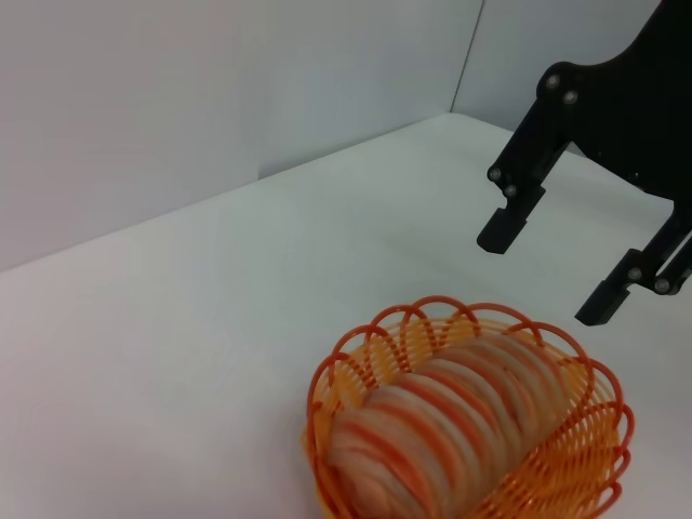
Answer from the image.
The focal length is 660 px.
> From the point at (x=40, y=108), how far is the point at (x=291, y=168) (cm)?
26.3 centimeters.
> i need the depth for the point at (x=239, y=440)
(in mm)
310 millimeters.
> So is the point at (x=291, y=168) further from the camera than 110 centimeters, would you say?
No.
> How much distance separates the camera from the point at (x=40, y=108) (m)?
0.359 meters.
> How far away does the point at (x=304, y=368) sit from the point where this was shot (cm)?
36.3 centimeters.
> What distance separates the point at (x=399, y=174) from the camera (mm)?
625 millimeters.
